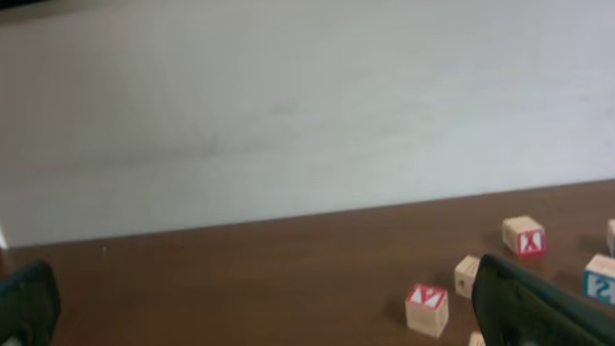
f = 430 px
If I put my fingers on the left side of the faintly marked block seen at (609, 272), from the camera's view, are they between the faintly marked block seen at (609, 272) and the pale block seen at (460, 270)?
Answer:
yes
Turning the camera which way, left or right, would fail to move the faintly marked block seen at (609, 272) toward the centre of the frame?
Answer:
left
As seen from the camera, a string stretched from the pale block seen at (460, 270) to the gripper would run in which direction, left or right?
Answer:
left
